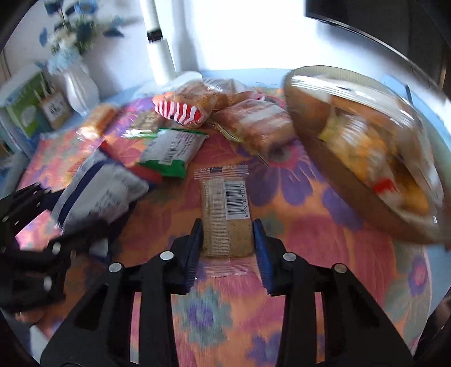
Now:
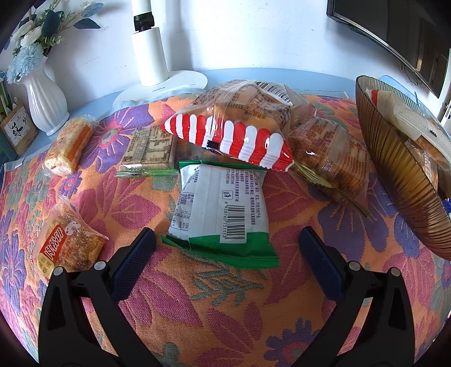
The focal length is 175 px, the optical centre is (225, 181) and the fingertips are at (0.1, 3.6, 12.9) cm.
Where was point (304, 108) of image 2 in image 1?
[245, 93]
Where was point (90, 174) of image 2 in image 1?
[110, 138]
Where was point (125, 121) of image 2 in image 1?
[137, 107]
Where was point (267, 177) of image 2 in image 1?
[209, 139]
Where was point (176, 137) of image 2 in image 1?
[160, 114]
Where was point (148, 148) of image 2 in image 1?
[144, 121]
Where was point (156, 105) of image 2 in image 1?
[158, 97]
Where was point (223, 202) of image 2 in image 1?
[169, 146]
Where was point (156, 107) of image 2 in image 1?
[158, 98]
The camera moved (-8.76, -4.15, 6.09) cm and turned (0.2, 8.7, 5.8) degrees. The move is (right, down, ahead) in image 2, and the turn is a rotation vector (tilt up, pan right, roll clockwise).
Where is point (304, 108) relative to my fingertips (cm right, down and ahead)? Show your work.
In image 1: (245, 93)
Lens distortion: too large to triangulate
Depth by eye: about 13.7 cm
Right of the camera: about 7.1 cm
Down from the camera: about -6.6 cm
Offset = (right, down, depth) - fingertips = (7.1, -6.6, 13.7) - (0.1, 3.6, 12.9) = (7.0, -10.2, 0.8) cm
Between the fingers? no
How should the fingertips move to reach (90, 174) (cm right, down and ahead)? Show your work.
In image 1: (110, 138)
Lens distortion: too large to triangulate
Depth by eye: about 14.3 cm
Right of the camera: about -14.3 cm
Down from the camera: about -0.8 cm
Offset = (right, down, depth) - fingertips = (-14.3, -0.8, 14.3) - (0.1, 3.6, 12.9) = (-14.4, -4.4, 1.4) cm
Between the fingers? no
